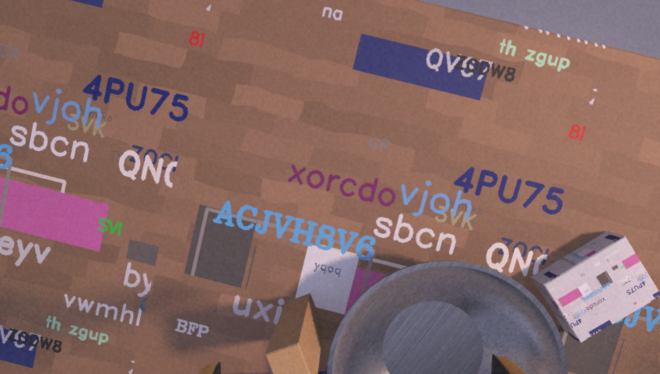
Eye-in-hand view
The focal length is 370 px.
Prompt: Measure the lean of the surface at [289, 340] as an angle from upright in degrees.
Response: 0

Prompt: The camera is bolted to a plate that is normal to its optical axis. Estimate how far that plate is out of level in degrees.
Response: 5

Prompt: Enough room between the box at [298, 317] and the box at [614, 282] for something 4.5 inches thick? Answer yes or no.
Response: Yes.

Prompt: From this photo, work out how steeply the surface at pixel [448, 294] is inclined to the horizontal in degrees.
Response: 31

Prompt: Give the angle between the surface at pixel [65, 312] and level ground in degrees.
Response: 0

